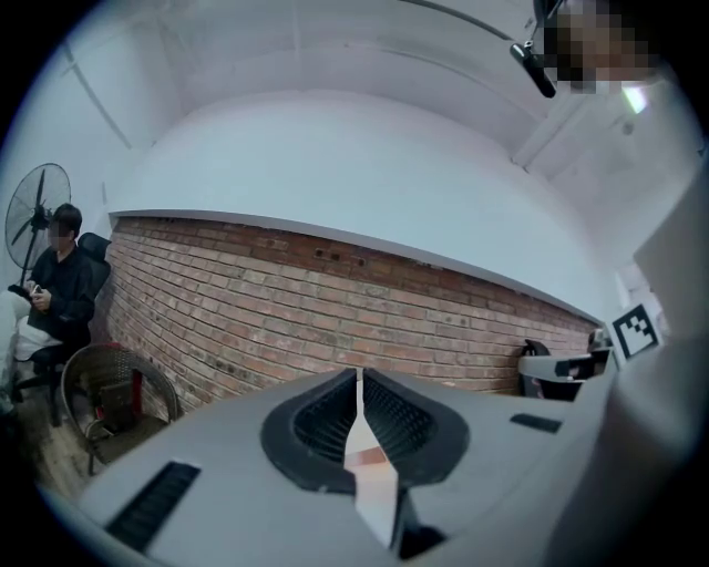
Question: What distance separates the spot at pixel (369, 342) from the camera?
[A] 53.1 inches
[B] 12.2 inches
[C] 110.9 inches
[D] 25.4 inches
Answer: [D]

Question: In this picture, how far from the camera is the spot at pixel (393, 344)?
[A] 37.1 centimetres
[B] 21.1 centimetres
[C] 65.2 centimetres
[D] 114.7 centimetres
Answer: [C]

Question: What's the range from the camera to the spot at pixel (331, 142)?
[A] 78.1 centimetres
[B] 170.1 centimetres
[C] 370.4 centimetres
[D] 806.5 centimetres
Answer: [A]

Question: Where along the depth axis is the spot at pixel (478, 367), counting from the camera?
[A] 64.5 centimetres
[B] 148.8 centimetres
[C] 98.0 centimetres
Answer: [A]

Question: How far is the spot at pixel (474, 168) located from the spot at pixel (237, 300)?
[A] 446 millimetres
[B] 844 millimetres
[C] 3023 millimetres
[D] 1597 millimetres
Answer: [D]

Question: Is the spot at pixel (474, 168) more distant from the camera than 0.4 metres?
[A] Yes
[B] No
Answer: [A]

